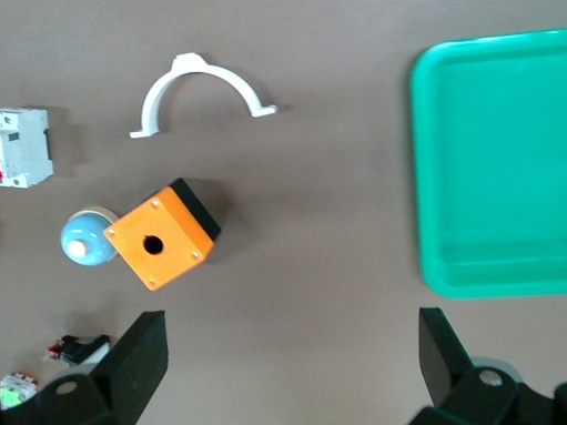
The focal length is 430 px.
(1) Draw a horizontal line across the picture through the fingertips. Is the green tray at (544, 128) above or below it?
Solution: Above
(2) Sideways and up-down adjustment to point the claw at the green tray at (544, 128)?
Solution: Right 23.4 cm; up 6.1 cm
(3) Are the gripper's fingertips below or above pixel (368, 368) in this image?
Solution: Above
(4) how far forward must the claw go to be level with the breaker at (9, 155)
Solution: 25.7 cm
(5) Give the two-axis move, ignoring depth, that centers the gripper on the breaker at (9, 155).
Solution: Left 28.9 cm; up 3.5 cm
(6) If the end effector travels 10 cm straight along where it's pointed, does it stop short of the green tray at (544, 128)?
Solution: Yes
